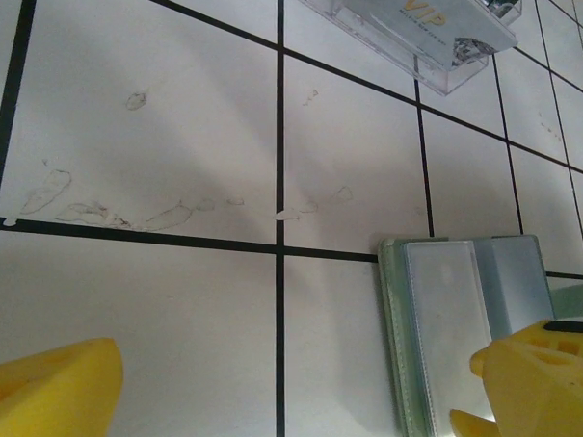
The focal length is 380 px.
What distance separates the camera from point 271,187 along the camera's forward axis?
0.17m

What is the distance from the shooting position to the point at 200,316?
5.45 inches

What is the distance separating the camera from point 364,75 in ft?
0.71

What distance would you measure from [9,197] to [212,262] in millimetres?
67

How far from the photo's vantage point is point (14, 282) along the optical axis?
0.11 m

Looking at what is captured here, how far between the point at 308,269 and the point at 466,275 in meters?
0.10

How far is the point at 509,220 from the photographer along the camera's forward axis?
26.4cm

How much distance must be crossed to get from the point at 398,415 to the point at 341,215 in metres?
0.10

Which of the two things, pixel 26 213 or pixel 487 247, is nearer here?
pixel 26 213

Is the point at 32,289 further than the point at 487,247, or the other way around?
the point at 487,247

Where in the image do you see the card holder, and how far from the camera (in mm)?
[461,337], 195 mm

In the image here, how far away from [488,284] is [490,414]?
68mm

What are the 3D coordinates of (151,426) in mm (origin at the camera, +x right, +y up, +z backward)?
(-45, -67, -122)

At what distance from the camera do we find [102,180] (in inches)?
5.16

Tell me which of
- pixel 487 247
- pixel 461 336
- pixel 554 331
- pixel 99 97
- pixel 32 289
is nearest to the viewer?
pixel 32 289

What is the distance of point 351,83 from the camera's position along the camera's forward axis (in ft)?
0.68

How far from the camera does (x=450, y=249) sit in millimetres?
205

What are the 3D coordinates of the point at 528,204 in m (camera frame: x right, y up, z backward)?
(0.179, 0.011, -0.283)
